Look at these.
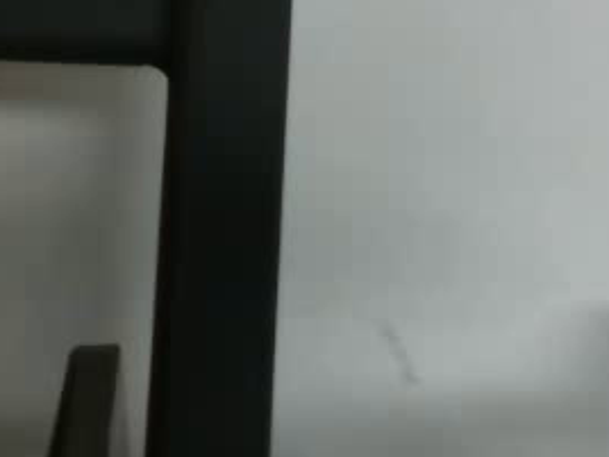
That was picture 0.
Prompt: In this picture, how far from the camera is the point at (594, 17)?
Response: ~8.9 in

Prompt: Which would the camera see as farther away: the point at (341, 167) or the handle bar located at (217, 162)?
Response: the point at (341, 167)

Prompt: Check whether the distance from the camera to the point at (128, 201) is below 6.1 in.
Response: no

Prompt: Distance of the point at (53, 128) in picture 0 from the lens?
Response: ~8.9 in

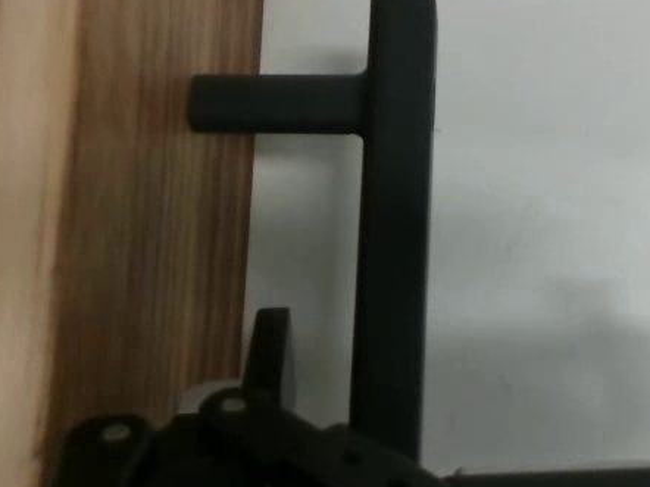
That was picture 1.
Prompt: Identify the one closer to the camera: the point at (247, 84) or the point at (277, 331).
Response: the point at (277, 331)

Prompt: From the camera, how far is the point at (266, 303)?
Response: ~9.7 in

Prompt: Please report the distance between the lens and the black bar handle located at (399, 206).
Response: ~7.3 in

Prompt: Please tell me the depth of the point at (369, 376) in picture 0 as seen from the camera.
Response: ~8.6 in

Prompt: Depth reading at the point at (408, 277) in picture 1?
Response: ~7.3 in

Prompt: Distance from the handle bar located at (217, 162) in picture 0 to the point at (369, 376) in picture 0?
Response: ~2.5 in

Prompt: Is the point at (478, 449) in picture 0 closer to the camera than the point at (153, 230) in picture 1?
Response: no

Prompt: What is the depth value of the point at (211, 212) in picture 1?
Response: ~8.6 in

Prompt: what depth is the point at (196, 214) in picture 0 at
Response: ~6.5 in

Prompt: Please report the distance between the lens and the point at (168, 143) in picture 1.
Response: ~7.5 in

